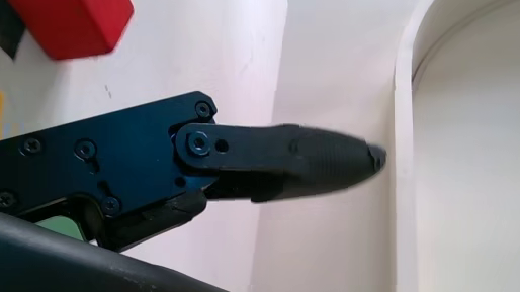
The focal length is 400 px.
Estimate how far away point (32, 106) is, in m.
0.239
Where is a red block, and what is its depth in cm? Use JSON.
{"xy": [73, 4], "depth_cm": 21.2}
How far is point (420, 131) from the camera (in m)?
0.740
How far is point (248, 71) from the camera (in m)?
0.660
